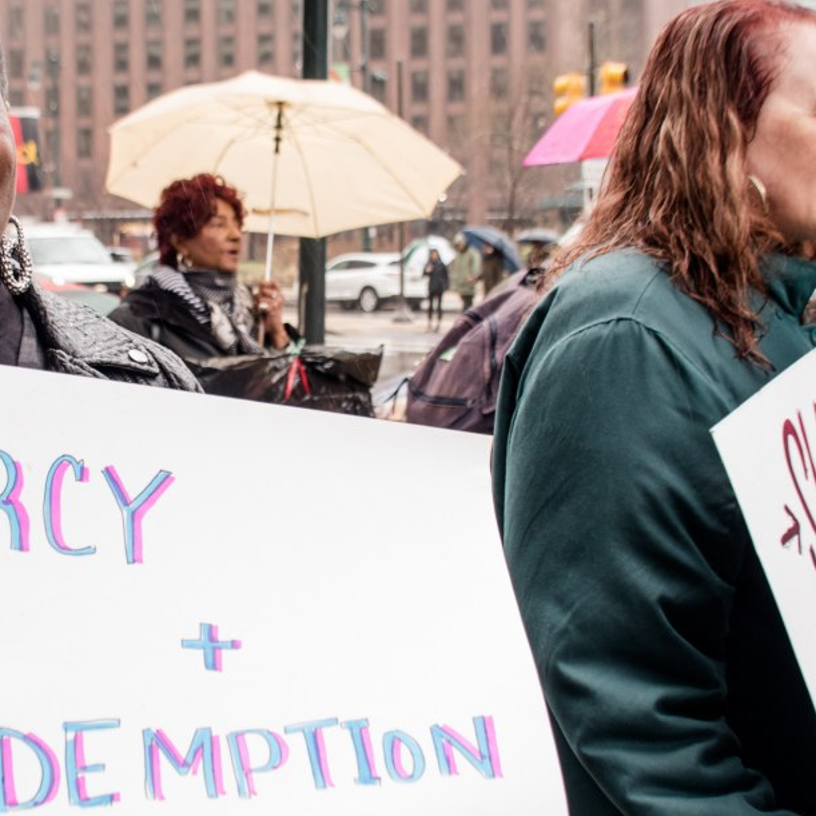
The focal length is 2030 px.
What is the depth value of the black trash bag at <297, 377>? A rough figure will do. 4.8m
